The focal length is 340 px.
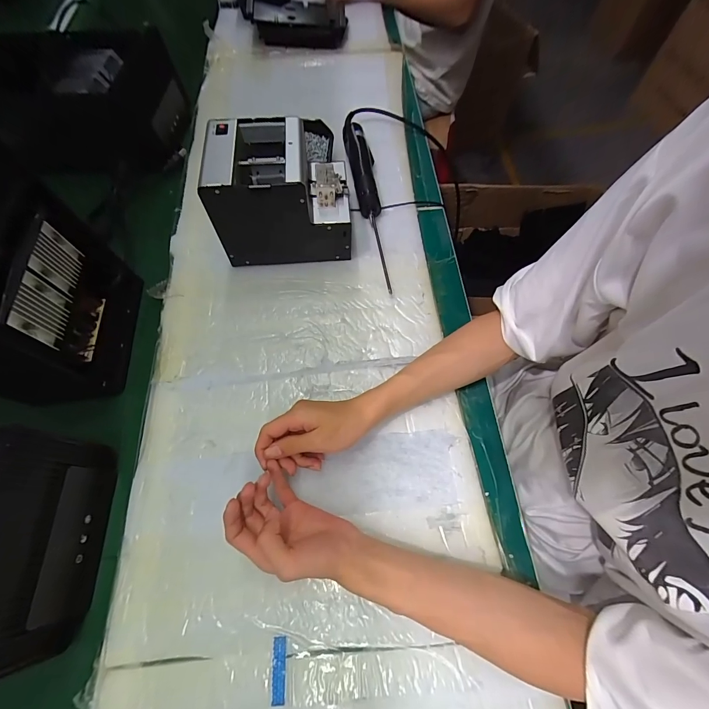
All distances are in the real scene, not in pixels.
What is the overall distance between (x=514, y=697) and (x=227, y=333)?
496mm

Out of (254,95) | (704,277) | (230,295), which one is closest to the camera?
(704,277)

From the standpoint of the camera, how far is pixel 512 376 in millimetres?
509

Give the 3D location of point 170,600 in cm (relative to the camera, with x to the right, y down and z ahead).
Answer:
(-18.3, 24.5, 34.0)

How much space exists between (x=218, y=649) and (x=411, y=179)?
67.9cm

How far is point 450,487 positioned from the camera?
1.269ft

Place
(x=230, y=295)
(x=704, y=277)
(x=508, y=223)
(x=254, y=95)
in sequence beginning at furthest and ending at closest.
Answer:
(x=508, y=223), (x=254, y=95), (x=230, y=295), (x=704, y=277)

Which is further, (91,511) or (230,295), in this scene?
(230,295)

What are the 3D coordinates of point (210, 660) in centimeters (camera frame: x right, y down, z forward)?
(-13.5, 28.8, 32.1)

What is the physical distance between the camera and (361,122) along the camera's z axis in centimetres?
63.6

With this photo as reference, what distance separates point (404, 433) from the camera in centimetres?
41.5

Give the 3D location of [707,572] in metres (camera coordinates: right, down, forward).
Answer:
(0.219, 0.135, 0.212)

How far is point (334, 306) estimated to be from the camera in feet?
1.608

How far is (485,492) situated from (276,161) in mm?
477

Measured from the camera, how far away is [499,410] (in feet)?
1.620

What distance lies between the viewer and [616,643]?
0.265 meters

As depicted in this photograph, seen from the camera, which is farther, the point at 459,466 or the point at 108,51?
the point at 108,51

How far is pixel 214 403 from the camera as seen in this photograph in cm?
43.1

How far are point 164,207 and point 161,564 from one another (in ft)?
1.813

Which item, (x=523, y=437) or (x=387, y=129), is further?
(x=387, y=129)

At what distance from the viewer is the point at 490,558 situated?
14.09 inches

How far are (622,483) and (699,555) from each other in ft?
0.217

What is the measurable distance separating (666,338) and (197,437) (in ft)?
1.487
